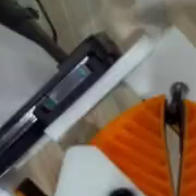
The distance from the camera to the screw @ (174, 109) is 185 mm.
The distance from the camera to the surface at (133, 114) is 181 mm.
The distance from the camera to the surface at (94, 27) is 394 mm.
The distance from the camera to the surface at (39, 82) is 205 mm.
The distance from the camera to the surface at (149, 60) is 206 mm.
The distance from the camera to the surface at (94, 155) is 163 mm.
